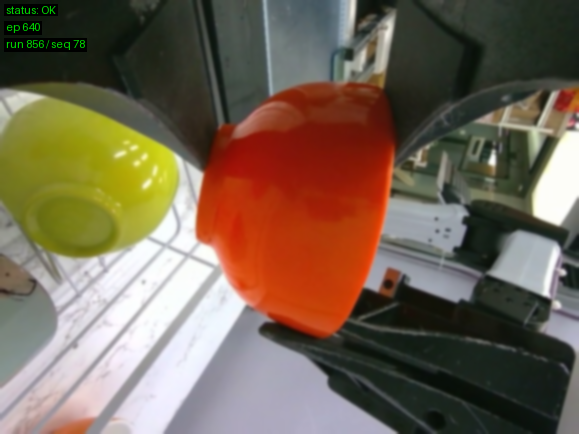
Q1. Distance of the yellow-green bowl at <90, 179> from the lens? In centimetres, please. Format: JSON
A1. {"result_cm": 20.0}

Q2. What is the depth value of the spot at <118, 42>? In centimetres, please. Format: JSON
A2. {"result_cm": 6.3}

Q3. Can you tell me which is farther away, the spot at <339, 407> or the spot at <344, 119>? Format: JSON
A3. {"result": "spot at <339, 407>"}

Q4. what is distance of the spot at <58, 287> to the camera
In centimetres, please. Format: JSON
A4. {"result_cm": 31.7}

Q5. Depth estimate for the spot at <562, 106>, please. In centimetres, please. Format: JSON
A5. {"result_cm": 321.1}

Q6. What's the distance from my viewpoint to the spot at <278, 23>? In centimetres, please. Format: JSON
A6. {"result_cm": 55.1}

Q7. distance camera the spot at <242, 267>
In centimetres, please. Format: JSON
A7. {"result_cm": 12.5}

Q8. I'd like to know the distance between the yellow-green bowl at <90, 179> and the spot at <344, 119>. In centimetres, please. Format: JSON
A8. {"result_cm": 15.7}

